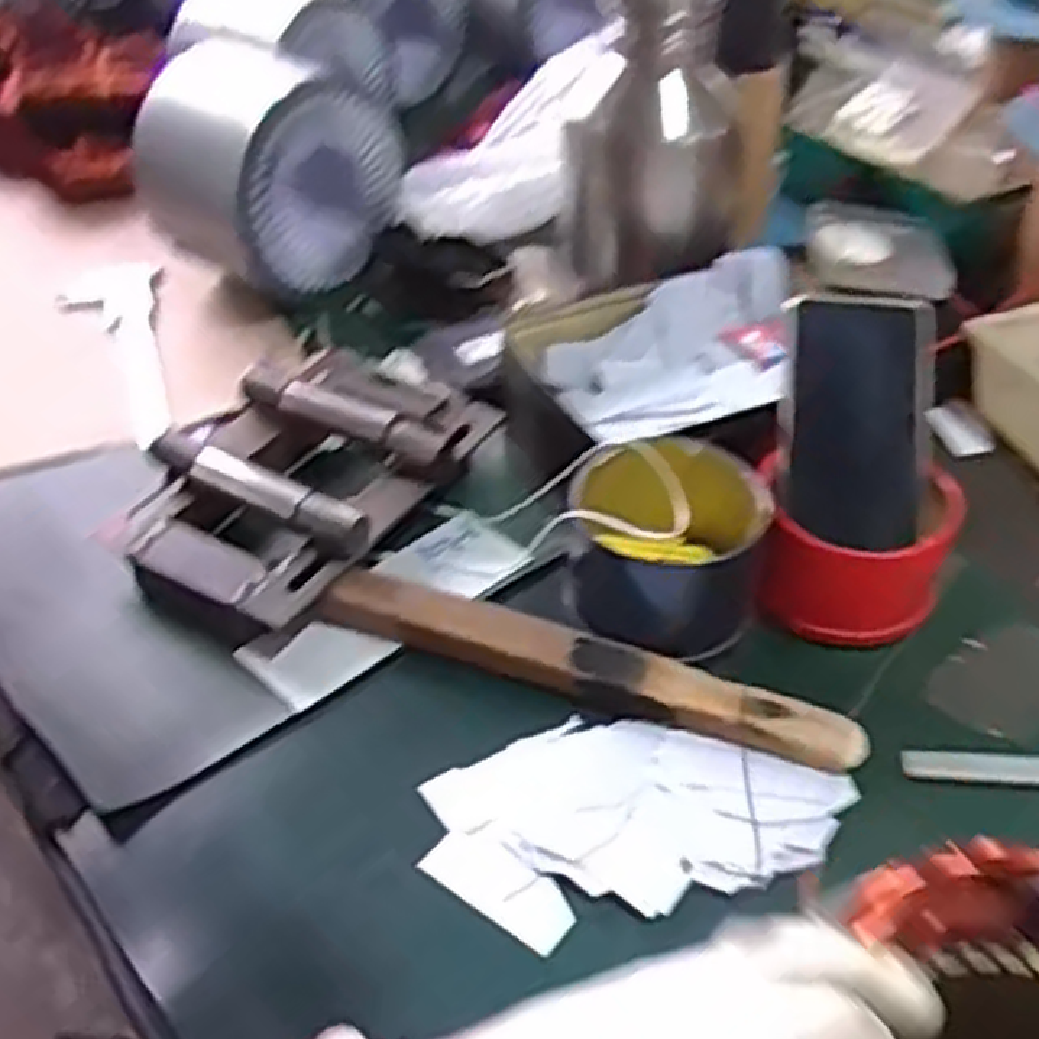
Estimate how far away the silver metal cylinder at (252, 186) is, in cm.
77.1
